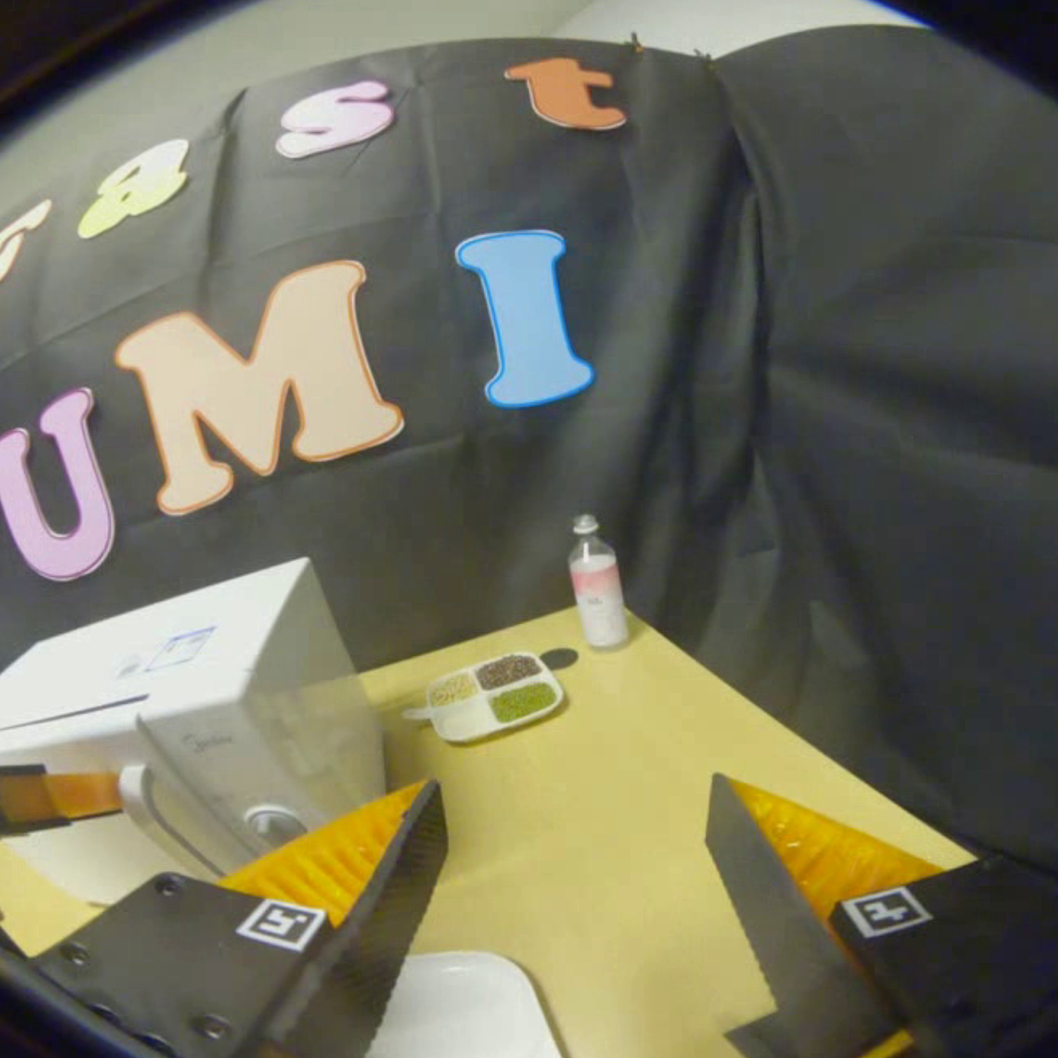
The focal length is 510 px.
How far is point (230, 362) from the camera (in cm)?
49.8
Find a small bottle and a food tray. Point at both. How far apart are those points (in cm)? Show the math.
Small bottle: at (590, 561), depth: about 59.2 cm
Food tray: at (497, 695), depth: about 57.2 cm
Offset in the image plane: about 20.5 cm
Depth offset = 59.2 - 57.2 = 2.0 cm
Distance = sqrt(offset in the image plane^2 + depth offset^2) = sqrt(20.5^2 + 2.0^2) = 20.6 cm
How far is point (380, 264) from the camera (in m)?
0.523
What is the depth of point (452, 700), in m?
0.577
